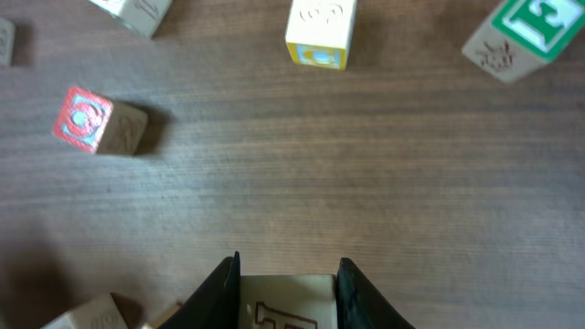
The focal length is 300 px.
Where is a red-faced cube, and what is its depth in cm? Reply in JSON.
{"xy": [101, 124], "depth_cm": 15.7}
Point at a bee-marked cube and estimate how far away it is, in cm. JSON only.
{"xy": [320, 28], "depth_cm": 14.1}
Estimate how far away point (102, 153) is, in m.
0.162
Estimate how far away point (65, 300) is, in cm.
18.9
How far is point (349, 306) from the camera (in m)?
0.076
